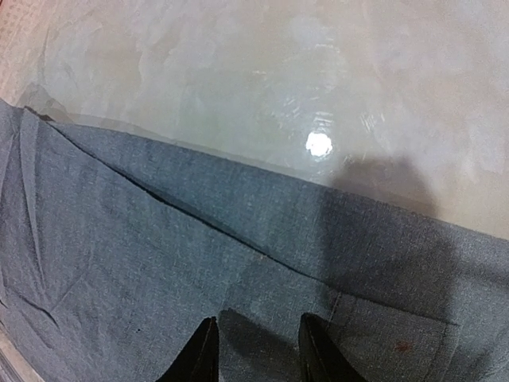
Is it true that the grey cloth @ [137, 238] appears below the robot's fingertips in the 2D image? no
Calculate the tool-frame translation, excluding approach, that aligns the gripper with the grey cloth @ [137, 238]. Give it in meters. 0.053 meters left; 0.021 meters up
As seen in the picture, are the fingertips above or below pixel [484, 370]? above
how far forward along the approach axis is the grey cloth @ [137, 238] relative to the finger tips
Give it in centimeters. 2.9 centimeters
